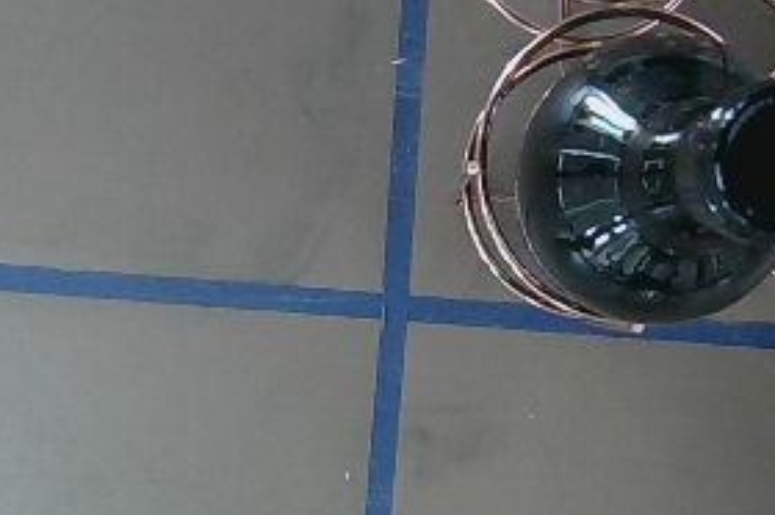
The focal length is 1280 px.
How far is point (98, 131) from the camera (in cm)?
46.2
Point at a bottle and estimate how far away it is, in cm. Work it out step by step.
Pixel: (662, 225)
Opposite edges: (577, 70), (768, 271)
Apparent span = √((768 − 577)² + (271 − 70)²) = 277 px
Real span ≈ 6.8 cm
Depth = focal length × real span / apparent span = 1280 × 6.8 / 277 = 31.4 cm
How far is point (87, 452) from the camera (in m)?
0.476
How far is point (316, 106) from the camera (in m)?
0.464
